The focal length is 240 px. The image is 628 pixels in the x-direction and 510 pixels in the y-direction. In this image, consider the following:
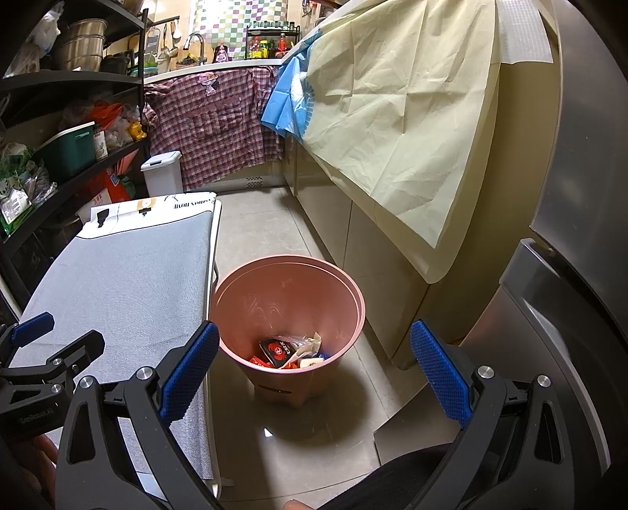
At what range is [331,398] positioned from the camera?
0.497m

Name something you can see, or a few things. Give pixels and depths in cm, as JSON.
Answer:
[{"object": "trash", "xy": [287, 351], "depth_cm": 52.7}, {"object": "pink bin", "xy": [287, 313], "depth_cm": 53.3}]

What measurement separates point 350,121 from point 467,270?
0.326 metres

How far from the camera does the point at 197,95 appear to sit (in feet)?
3.247

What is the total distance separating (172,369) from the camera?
0.227 feet

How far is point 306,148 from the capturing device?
64.2 cm

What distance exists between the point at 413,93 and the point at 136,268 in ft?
1.704

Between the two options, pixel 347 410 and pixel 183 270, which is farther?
pixel 347 410

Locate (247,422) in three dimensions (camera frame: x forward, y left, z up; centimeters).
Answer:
(43.5, 14.9, -37.2)

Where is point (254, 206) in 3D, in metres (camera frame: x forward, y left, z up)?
(1.295, 0.330, 0.285)

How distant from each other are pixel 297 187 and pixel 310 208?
225 millimetres

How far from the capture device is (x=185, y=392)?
0.230 ft

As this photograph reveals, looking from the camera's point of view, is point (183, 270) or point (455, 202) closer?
point (455, 202)

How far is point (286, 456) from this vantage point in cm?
37.9

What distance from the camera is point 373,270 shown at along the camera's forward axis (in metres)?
0.500

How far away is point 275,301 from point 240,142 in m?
1.104

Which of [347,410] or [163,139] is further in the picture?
[163,139]

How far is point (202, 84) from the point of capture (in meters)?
0.961
